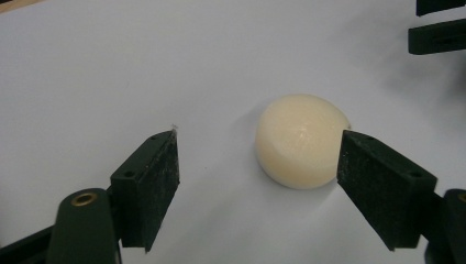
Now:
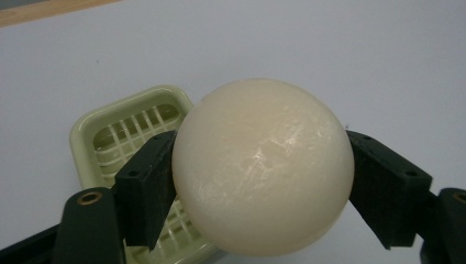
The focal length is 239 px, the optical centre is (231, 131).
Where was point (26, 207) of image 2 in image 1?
out of view
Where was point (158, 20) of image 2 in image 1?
out of view
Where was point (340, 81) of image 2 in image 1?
[159, 84]
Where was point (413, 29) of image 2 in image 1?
[249, 17]
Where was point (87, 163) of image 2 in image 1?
out of view
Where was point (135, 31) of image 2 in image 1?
out of view
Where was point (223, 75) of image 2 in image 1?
[20, 103]
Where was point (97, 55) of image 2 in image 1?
out of view
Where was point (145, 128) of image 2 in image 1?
out of view
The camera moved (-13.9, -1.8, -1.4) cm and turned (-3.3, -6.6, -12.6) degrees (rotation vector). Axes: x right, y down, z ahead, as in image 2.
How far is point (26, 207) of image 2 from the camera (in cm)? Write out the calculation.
Same point in image 1: out of view, so can't triangulate
Depth by eye ~ 16.3 cm
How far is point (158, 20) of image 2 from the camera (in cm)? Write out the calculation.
Same point in image 1: out of view, so can't triangulate
Depth by eye ~ 27.0 cm
